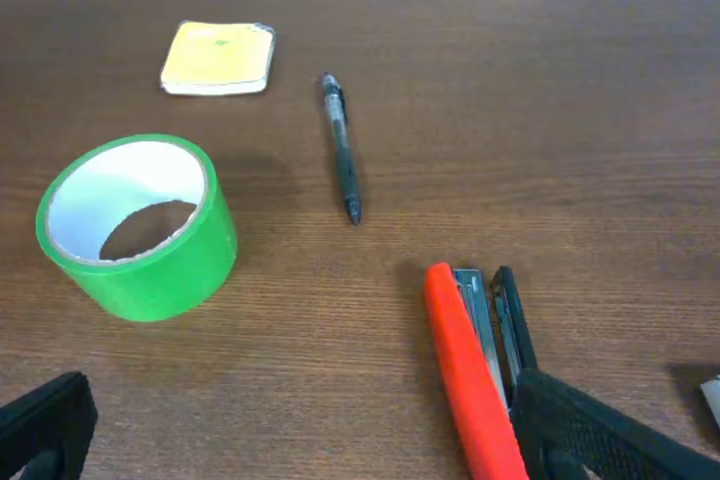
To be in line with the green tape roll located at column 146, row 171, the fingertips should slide 9 centimetres to the left.
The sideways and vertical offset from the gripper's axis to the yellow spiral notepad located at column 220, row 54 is 7 centimetres to the left and 5 centimetres up.
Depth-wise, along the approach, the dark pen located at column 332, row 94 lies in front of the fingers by 26 centimetres.
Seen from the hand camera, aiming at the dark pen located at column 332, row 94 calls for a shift up.
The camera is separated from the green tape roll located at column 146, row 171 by 25 centimetres.
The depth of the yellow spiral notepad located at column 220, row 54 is 35 centimetres.
